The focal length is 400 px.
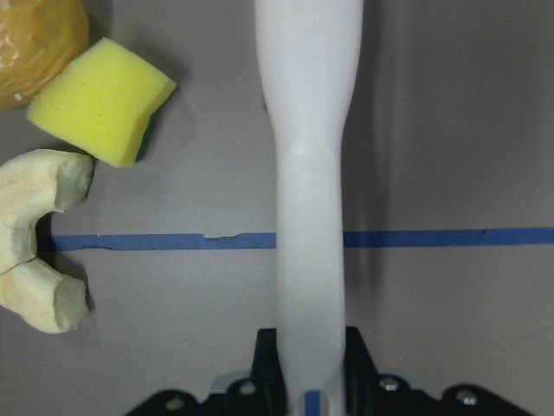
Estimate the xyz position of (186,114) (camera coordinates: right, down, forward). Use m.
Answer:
(-0.053, -0.055, 0.232)

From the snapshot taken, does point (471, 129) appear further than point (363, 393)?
Yes

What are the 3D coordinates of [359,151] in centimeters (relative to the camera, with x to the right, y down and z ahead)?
(4.7, -3.3, 23.0)

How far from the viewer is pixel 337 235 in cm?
13.4

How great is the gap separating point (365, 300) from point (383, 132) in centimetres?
10.0

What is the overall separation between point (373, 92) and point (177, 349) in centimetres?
19.6

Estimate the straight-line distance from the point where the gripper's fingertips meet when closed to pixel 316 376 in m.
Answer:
0.03

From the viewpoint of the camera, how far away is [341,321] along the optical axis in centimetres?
13.3

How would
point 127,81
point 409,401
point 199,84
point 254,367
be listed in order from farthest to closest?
point 199,84
point 127,81
point 254,367
point 409,401

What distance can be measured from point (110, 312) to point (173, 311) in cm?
4.1

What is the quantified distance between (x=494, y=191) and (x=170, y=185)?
7.40 inches

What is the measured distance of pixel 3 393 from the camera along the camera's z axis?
0.27m

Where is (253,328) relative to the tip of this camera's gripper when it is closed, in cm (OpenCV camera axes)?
(-2.8, 1.7, 9.0)

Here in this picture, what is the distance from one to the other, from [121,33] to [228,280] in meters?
0.16

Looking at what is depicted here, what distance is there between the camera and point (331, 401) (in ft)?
0.42

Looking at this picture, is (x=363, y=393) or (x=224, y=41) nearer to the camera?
(x=363, y=393)

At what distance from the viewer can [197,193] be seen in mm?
239

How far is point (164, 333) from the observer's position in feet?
0.83

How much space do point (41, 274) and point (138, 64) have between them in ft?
0.43

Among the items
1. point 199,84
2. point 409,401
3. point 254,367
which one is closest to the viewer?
point 409,401

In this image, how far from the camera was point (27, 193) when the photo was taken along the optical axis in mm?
217

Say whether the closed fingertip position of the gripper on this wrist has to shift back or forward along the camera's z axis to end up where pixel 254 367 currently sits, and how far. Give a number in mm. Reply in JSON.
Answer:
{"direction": "back", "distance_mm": 32}

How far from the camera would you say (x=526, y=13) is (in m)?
0.21

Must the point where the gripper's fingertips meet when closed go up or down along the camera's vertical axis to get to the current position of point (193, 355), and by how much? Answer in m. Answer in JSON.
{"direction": "down", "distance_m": 0.035}

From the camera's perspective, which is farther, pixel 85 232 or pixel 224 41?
pixel 85 232

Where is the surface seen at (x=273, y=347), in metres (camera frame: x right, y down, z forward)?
(-0.001, 0.049, 0.142)

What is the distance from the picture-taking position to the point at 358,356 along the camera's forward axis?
0.13 metres
